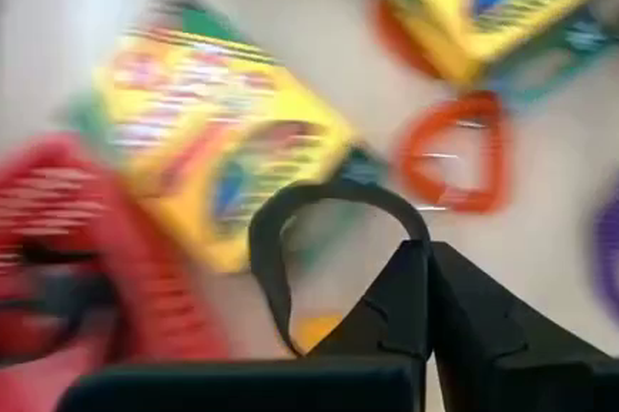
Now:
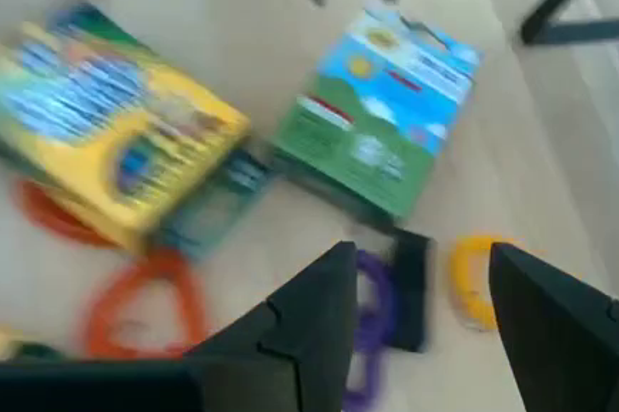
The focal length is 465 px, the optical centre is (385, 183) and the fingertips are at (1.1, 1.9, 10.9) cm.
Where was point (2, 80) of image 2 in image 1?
out of view
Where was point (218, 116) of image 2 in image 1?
out of view
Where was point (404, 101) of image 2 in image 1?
out of view
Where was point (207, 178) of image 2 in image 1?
[551, 26]
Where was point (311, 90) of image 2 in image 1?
out of view
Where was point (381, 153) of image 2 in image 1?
out of view
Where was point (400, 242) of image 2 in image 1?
out of view
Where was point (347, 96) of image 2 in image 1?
out of view
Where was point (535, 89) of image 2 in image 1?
out of view
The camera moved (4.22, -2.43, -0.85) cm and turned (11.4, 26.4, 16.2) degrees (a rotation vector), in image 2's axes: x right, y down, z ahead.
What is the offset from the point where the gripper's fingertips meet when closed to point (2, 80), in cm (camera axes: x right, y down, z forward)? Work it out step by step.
In image 1: out of view, so can't triangulate
Depth ≈ 17.9 cm
Right of the camera ≈ -15.0 cm
Down from the camera ≈ -4.0 cm
From the fingertips = (right, down, depth) − fingertips = (-15.0, -4.0, 17.9) − (1.1, 1.9, 10.9) = (-16.1, -5.9, 7.0) cm
Between the fingers? no
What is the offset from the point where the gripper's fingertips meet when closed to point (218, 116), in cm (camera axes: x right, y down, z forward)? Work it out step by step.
In image 1: out of view, so can't triangulate
Depth ≈ 20.9 cm
Right of the camera = (x − centre x) × depth ÷ focal length = (218 − 385) × 20.9 ÷ 465 = -7.5 cm
Down from the camera = (y − centre y) × depth ÷ focal length = (116 − 183) × 20.9 ÷ 465 = -3.0 cm
From the fingertips = (right, down, depth) − fingertips = (-7.5, -3.0, 20.9) − (1.1, 1.9, 10.9) = (-8.6, -4.9, 10.0) cm
Between the fingers? no
